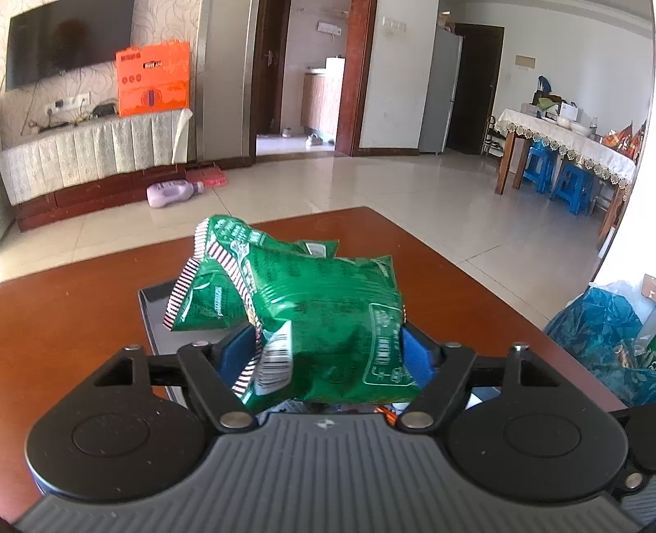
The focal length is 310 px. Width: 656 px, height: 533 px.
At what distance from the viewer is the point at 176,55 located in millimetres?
1202

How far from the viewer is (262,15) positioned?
1.630 meters

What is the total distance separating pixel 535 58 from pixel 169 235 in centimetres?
469.0

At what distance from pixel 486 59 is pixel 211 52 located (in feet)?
12.932

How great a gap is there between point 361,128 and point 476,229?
1.534 m

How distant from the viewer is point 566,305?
1118mm

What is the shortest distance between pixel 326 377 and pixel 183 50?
171.7 cm

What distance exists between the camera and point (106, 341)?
21.5cm

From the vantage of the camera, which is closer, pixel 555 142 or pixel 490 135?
pixel 555 142

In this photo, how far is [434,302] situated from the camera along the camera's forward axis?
1.029 ft

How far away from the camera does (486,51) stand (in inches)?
131.75

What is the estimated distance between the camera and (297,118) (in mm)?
3592

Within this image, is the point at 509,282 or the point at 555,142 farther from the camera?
the point at 555,142

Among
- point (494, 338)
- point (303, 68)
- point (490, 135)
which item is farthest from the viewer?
point (490, 135)

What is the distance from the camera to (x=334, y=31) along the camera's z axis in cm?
313.5

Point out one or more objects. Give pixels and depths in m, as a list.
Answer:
- brown tabletop [82, 312]: 0.236 m
- crumpled green snack bag [324, 312]: 0.123 m

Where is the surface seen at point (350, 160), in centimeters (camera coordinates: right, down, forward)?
(21.1, -85.4, 267.0)

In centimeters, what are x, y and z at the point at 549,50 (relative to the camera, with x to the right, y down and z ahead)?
(298.5, -274.3, 255.2)
